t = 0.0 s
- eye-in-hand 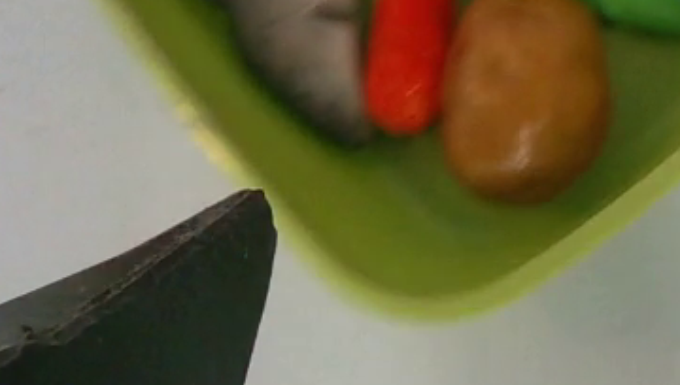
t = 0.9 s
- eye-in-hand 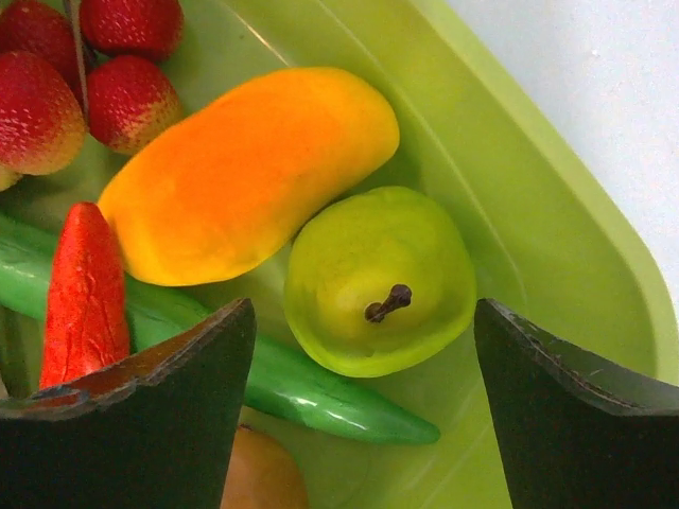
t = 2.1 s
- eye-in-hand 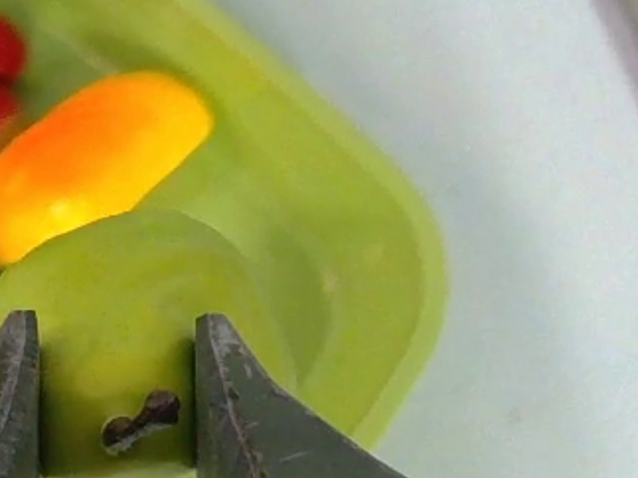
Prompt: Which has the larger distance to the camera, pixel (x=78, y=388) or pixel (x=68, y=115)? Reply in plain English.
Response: Pixel (x=68, y=115) is the farther one.

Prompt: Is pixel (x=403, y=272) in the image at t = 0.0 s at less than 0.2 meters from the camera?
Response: No

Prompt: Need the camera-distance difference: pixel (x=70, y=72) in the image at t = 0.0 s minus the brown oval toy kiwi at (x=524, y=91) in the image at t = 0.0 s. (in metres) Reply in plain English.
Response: By about 0.161 meters.

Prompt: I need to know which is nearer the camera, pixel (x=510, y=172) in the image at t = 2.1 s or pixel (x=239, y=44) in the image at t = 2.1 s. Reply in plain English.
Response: Pixel (x=239, y=44) in the image at t = 2.1 s is closer.

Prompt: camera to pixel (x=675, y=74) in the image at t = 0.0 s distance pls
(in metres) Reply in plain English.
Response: I'd say 0.321 meters.

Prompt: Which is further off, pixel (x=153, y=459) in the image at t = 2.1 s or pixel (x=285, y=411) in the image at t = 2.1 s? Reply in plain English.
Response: Pixel (x=153, y=459) in the image at t = 2.1 s is the more distant one.

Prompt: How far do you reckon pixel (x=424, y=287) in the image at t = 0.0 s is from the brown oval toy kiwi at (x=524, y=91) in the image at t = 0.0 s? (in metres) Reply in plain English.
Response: Best guess: 0.080 meters.

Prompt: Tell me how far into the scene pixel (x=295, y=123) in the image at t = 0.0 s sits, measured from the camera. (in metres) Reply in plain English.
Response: I'd say 0.363 meters.

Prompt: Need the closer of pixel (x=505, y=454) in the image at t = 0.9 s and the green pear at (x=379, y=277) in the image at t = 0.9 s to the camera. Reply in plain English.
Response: Pixel (x=505, y=454) in the image at t = 0.9 s, it seems.

